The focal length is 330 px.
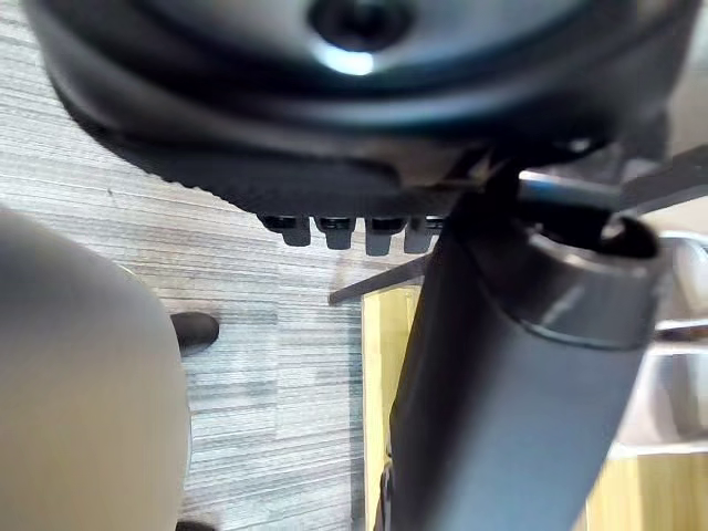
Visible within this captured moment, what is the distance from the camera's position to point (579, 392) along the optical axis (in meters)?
0.043

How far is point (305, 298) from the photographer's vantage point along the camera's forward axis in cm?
60.4

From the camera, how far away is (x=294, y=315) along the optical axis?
590mm

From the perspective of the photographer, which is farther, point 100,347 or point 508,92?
point 100,347

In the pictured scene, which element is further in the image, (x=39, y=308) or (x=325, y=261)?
(x=325, y=261)

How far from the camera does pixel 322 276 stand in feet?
2.043

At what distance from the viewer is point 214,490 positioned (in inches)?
19.96

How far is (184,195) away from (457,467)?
1.951 ft

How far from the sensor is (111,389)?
0.466 ft

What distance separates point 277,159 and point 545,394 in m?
0.049

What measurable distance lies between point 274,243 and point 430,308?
1.857 feet

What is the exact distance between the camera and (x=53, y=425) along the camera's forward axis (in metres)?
0.113

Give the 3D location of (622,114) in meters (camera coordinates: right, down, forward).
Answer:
(0.034, -0.022, 0.044)

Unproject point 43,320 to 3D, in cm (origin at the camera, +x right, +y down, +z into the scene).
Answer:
(-12.2, 1.4, 12.2)

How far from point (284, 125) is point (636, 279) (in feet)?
0.155

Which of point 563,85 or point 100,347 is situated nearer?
point 563,85

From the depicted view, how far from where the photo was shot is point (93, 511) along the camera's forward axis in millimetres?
121

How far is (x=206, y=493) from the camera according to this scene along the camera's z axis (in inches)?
19.75

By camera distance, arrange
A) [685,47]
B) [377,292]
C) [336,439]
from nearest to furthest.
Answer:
[685,47]
[377,292]
[336,439]

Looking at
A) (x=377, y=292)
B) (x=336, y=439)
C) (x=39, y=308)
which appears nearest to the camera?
(x=39, y=308)

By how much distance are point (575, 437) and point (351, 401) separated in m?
0.612

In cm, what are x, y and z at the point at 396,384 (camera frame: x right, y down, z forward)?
(4.6, 17.0, 54.6)

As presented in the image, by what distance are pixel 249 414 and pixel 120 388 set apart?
1.433 feet
